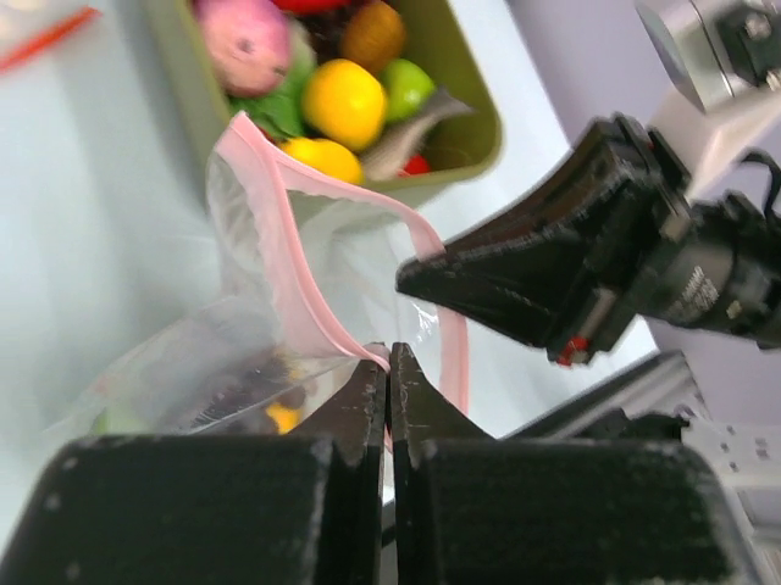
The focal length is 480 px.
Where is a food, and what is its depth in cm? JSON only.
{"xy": [375, 33], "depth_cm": 43.5}
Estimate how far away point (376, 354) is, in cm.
13.1
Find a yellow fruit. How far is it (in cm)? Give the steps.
Location: (343, 100)
Opposite edges: (310, 79), (382, 127)
Span in pixels = √((382 - 310)² + (127 - 79)²) = 87 px
True span ≈ 7.8 cm
Distance = focal length × true span / span in pixels = 480 × 7.8 / 87 = 43.0 cm
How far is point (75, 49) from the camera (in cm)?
45.0
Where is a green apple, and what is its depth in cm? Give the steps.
Location: (408, 84)
Opposite edges: (381, 72), (418, 109)
Span in pixels = √((418 - 381)² + (109 - 72)²) = 52 px
True span ≈ 5.1 cm
Distance = focal length × true span / span in pixels = 480 × 5.1 / 52 = 47.1 cm
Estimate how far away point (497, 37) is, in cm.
79.9
